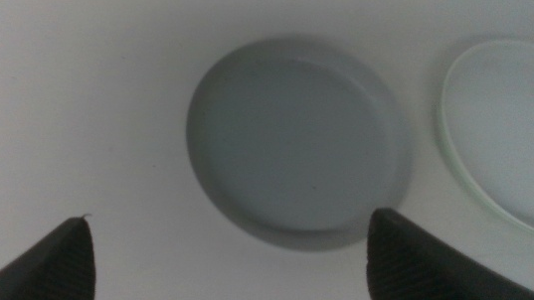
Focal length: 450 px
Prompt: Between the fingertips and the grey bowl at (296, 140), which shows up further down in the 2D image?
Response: The fingertips.

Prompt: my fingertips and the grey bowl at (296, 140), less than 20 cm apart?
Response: No.

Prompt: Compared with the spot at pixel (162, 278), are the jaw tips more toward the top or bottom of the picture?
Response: Top.

